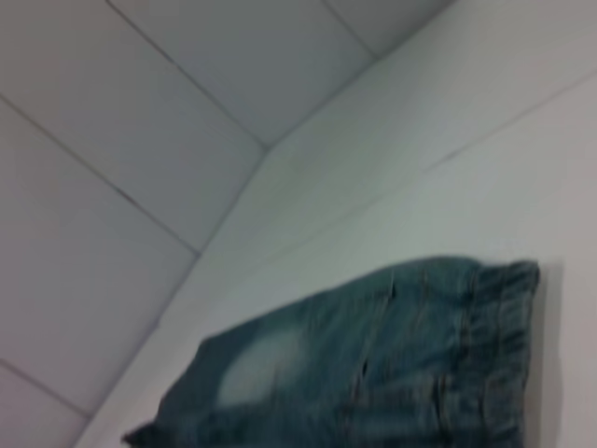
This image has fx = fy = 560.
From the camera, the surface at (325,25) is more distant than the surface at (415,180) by 56.5 cm.
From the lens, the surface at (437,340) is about 36.7 cm away.
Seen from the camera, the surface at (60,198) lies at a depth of 104.8 cm.
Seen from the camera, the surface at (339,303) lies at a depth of 52.2 cm.
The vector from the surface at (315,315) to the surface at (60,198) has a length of 69.6 cm.
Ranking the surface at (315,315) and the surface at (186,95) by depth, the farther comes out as the surface at (186,95).
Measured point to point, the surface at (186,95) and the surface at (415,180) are 84.8 cm apart.
